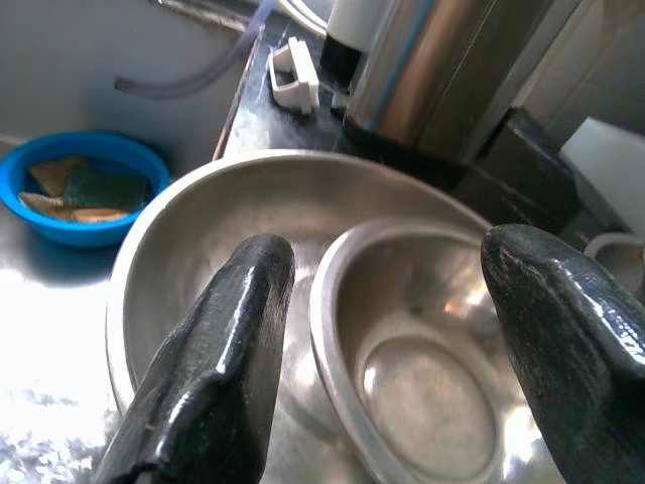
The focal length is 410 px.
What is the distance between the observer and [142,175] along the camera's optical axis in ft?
1.636

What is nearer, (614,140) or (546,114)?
(614,140)

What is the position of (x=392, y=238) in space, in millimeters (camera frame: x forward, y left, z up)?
(162, -29, -1)

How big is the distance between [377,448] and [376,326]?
0.070 meters

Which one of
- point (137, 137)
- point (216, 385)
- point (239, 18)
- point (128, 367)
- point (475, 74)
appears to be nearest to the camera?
point (216, 385)

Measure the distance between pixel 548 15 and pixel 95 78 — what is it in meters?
0.437

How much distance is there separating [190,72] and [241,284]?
432 mm

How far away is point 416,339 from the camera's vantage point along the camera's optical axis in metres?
0.169

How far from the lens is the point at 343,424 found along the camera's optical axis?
98 millimetres

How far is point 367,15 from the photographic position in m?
0.323

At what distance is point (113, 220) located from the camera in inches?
17.53

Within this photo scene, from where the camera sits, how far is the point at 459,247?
17.0 cm

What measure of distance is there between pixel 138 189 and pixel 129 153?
0.148 feet

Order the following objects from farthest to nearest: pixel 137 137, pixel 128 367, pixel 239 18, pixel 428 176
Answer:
1. pixel 137 137
2. pixel 239 18
3. pixel 428 176
4. pixel 128 367

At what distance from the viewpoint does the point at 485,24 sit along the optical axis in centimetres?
23.9

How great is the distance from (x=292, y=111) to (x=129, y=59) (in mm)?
238

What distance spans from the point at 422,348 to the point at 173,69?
40.6 cm

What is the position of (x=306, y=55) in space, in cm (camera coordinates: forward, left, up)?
(34.4, 1.2, 15.5)

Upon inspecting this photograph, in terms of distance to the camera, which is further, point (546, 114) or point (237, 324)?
point (546, 114)

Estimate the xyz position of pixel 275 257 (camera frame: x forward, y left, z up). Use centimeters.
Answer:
(8.2, 0.9, -0.4)

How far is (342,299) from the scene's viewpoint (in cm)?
14.3

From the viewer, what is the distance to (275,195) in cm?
19.1
